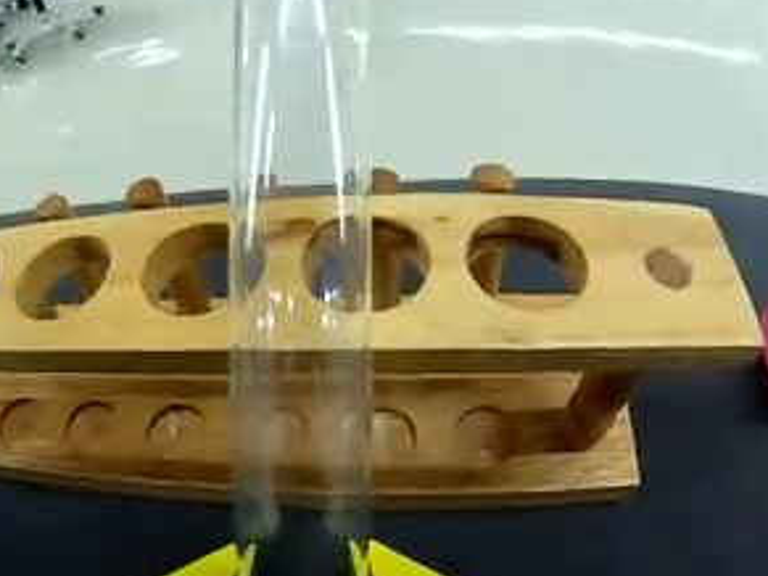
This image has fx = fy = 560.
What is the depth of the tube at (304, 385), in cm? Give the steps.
Physical size ≈ 2.1 cm
Edges: (230, 385), (370, 385)
Size in the image = 370 - 230 = 140 px
Distance = focal length * physical size / size in the image = 560 * 2.1 / 140 = 8.4 cm
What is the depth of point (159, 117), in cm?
173.4
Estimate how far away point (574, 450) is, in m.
0.14
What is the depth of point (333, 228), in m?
0.08
